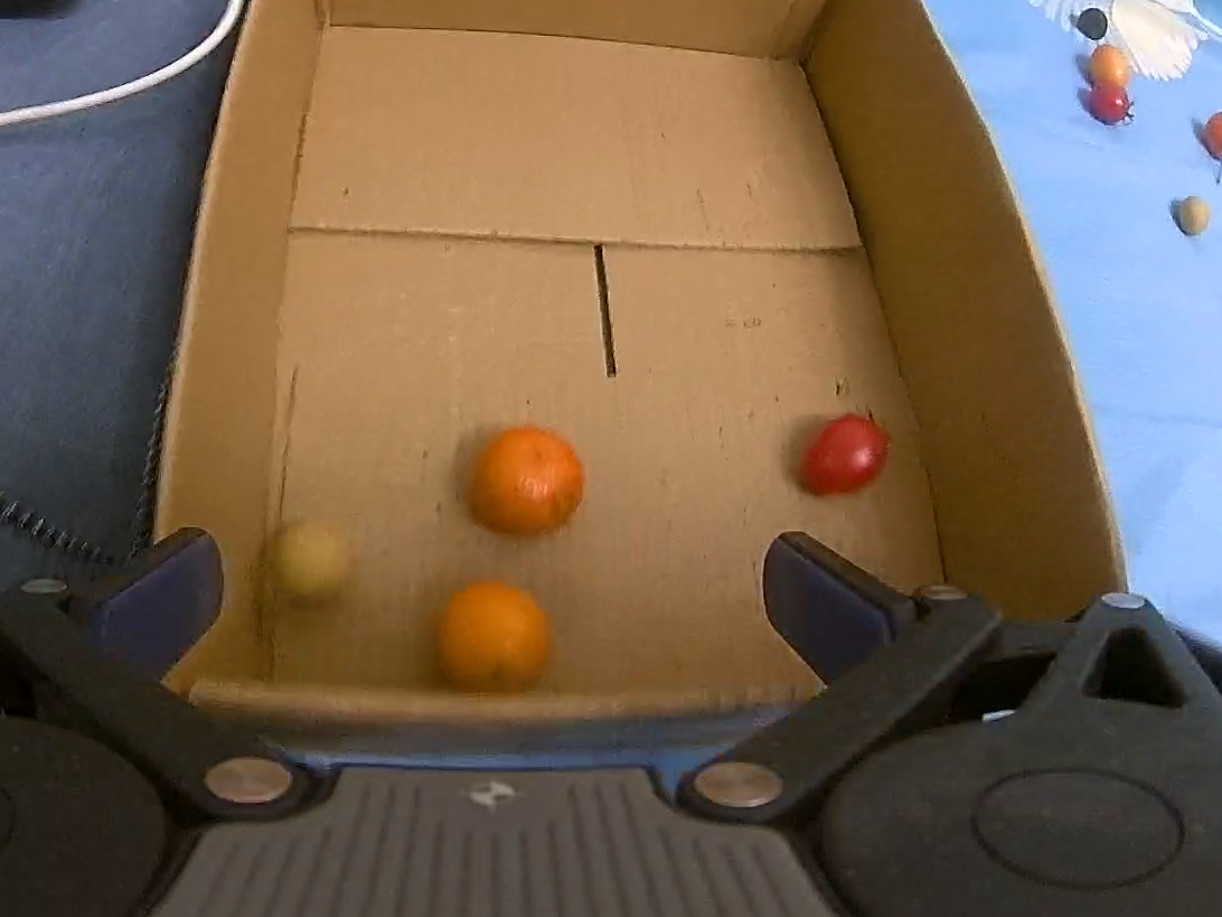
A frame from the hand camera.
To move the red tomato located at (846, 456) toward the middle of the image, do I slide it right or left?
left

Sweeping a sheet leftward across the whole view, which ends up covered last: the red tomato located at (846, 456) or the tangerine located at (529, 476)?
the tangerine

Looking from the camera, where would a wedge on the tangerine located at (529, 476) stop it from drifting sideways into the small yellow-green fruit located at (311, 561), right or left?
left

